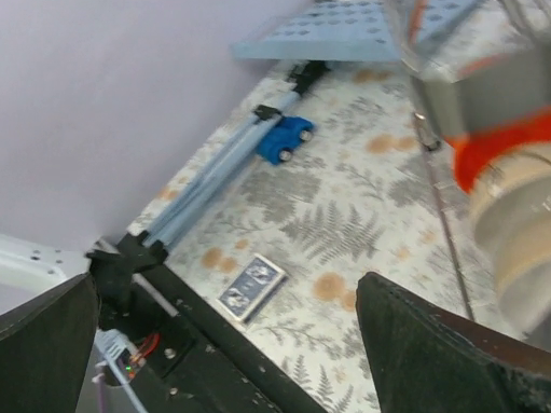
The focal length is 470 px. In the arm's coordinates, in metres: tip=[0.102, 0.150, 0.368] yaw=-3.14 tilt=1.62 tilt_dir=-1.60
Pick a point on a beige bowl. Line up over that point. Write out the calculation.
Beige bowl: at (524, 187)
Going straight down, the gripper lands: below the image
Error right in the image ≈ 0.124 m
Error up in the image ≈ 0.177 m
Image right, in the arm's axes = (cos(yaw), sin(yaw)) = (cos(-3.14), sin(-3.14)) = (-1.000, -0.002)
Image up, in the arm's axes = (-sin(yaw), cos(yaw)) = (0.002, -1.000)
Move = error right × image right + error up × image up = 0.124 × (-1.000, -0.002) + 0.177 × (0.002, -1.000) = (-0.124, -0.177) m
Goal = tip + move = (0.102, 0.150) + (-0.124, -0.177) = (-0.022, -0.027) m
Distance to move = √((-0.124)² + (-0.177)²) = 0.216 m
Already lined up (within 0.02 m)? 0.216 ≥ 0.02, so no
